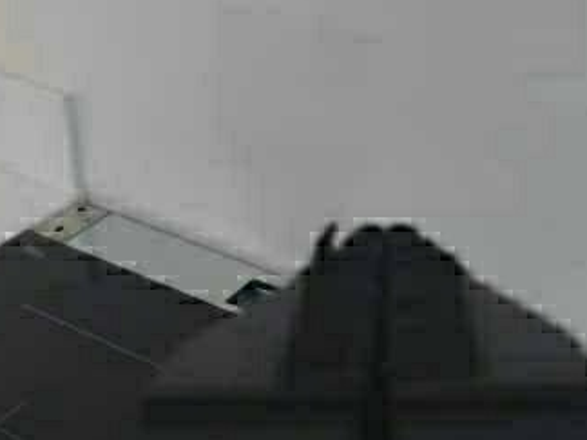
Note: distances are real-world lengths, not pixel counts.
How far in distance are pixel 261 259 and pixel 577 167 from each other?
311 millimetres

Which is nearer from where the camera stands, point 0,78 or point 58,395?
point 58,395

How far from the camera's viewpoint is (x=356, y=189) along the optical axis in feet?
2.789

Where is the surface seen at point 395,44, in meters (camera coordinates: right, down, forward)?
(0.067, -0.116, 0.764)

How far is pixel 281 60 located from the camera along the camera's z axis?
0.835m

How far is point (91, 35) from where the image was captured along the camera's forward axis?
37.28 inches

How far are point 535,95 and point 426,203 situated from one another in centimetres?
13.2

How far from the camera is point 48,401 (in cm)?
83.9

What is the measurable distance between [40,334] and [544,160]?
0.407 metres

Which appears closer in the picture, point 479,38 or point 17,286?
point 479,38

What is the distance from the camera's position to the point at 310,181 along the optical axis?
875 mm

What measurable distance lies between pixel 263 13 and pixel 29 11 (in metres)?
0.251

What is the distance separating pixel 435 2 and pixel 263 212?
0.853 feet

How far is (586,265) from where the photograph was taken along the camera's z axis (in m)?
0.755

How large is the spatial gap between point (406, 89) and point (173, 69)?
215mm

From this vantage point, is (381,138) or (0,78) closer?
(381,138)

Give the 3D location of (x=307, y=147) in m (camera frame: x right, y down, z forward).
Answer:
(0.010, -0.053, 0.859)

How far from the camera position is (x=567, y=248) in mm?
758

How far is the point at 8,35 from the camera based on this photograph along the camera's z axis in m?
1.013

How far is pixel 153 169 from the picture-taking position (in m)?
0.981

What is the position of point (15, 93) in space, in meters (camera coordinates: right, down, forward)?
(-0.241, -0.111, 1.045)
